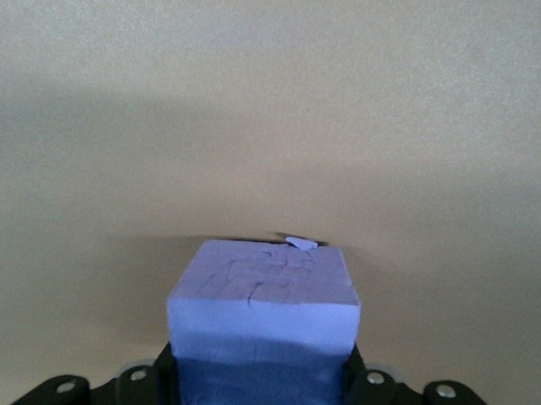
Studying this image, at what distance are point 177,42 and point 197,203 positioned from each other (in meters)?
0.069

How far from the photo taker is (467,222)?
17.2cm

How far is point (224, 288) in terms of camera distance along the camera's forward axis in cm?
12.3

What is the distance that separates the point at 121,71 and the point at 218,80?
0.041 meters

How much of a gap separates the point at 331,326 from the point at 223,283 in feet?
0.128

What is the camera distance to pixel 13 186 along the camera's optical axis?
0.585 ft

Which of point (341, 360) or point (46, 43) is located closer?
point (341, 360)

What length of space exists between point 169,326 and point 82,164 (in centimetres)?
9.5

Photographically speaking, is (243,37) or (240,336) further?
(243,37)

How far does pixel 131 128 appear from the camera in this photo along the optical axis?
0.169 metres

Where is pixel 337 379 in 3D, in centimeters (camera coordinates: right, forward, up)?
(2.2, 12.2, -5.9)

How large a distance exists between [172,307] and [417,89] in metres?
0.130

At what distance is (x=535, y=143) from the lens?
0.527 ft

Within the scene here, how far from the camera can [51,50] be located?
162mm

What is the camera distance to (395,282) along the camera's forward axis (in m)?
0.182

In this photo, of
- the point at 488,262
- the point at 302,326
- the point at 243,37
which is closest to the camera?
the point at 302,326

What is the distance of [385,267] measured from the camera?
0.180 metres

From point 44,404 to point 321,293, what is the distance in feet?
0.274

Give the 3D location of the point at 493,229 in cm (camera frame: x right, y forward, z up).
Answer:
(10.6, 17.2, -1.3)

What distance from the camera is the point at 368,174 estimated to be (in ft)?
0.552

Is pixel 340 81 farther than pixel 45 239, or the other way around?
pixel 45 239

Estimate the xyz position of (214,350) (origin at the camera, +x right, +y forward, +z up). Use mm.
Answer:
(-18, 120, -48)

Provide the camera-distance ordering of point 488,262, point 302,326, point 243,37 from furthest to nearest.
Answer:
point 488,262
point 243,37
point 302,326
